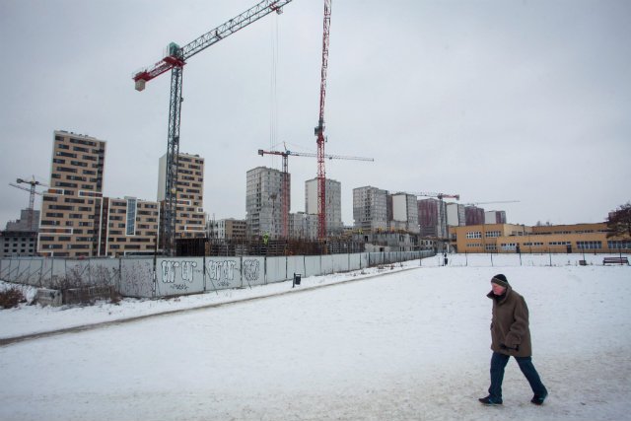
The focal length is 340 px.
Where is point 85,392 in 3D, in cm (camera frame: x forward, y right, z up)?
(586, -393, -311)

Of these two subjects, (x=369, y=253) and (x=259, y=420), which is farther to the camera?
(x=369, y=253)

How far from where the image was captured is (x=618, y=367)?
6.53 metres

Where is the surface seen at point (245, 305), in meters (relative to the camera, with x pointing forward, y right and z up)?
(15.18, -3.12, -4.18)

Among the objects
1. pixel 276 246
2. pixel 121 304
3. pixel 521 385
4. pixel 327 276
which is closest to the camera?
pixel 521 385

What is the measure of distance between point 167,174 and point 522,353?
49028 mm

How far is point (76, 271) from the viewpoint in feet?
66.7

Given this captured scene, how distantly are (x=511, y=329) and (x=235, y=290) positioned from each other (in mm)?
18585

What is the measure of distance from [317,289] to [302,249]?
2046 centimetres

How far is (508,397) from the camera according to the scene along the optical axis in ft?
17.2

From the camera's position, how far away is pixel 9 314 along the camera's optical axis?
566 inches

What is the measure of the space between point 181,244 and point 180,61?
30.3 metres

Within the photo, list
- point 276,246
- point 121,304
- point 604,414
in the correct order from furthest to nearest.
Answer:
point 276,246, point 121,304, point 604,414

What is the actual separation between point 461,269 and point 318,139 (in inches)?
1892

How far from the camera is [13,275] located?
30094 millimetres

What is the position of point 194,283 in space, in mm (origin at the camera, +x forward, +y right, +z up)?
(19734, -6939, -4192)

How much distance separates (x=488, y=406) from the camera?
16.1ft

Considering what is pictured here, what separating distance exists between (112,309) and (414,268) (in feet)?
93.9

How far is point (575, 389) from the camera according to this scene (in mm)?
5484

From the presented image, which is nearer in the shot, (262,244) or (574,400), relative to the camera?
(574,400)

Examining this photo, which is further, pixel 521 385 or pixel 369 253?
pixel 369 253

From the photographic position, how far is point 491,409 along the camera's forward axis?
15.8ft

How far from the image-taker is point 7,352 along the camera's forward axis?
8500 millimetres
